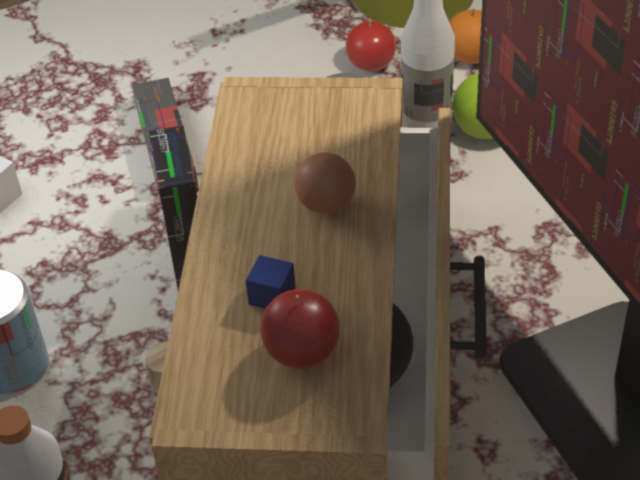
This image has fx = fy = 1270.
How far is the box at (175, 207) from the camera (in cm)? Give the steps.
True size ≈ 3.2 cm
Endpoints: (163, 210), (195, 204)
Size in pixels = √((195 - 163)² + (210 - 204)²) = 33 px
Depth = focal length · true size / size in pixels = 1270 · 3.2 / 33 = 123.2 cm
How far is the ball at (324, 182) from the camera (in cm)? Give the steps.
True size ≈ 5.5 cm
Endpoints: (303, 204), (346, 161)
Size in pixels = √((346 - 303)² + (204 - 161)²) = 61 px
Depth = focal length · true size / size in pixels = 1270 · 5.5 / 61 = 114.5 cm
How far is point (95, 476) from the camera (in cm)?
119.5
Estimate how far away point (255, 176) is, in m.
1.22
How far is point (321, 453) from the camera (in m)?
0.99
